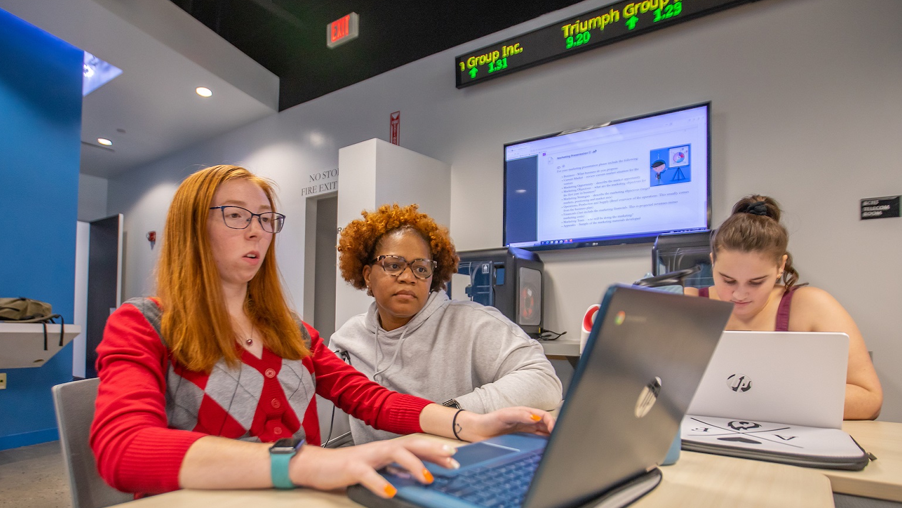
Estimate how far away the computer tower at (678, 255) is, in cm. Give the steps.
Edges: (651, 262), (711, 261)
Actual size ≈ 28.1 cm
Size in the image = √((711 − 651)² + (262 − 261)²) = 60 px
Focal length ≈ 500 px
Depth = focal length × actual size ÷ size in the image = 500 × 28.1 ÷ 60 = 234.2 cm
